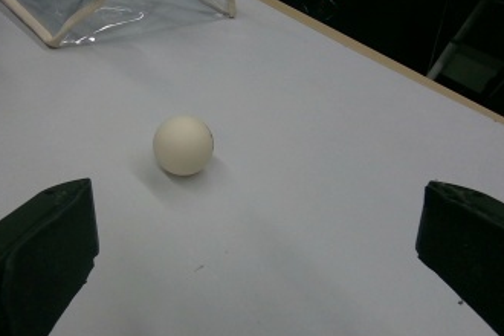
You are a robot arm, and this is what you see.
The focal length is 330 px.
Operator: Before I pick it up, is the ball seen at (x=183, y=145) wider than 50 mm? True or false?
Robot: False
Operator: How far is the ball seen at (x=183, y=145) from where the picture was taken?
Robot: Roughly 204 mm
